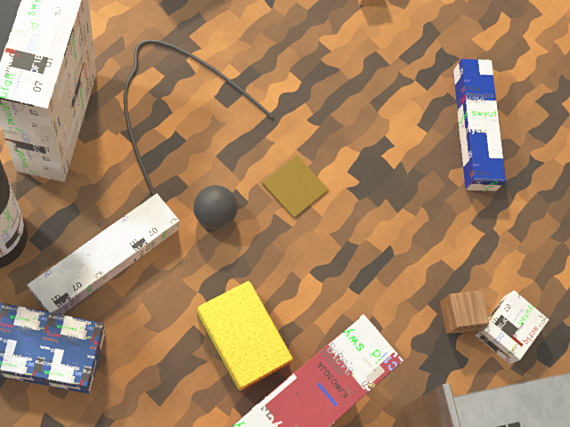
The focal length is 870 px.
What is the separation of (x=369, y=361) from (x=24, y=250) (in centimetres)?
47.4

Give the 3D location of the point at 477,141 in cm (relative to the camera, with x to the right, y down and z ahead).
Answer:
(26.6, -9.9, 119.5)

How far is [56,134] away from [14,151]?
0.09m

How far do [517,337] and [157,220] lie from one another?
48.3cm

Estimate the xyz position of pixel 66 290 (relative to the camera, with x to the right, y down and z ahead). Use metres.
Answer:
(-0.260, 0.092, 1.041)

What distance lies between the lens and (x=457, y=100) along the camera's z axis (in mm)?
1250

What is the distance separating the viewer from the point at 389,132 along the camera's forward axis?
4.007 feet

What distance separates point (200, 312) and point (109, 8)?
18.02 inches

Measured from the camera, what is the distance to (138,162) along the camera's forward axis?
3.757 feet

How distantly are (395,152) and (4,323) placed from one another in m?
0.56

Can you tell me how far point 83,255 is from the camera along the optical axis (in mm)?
1058

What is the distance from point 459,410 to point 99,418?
1.454 feet

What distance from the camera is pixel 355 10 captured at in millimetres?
1280

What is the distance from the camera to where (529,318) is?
1.12 metres

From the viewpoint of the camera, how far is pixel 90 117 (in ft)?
3.80

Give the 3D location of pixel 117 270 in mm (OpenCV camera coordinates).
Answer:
(-208, 71, 1080)

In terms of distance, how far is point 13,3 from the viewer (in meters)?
1.19

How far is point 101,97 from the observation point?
1.17 metres
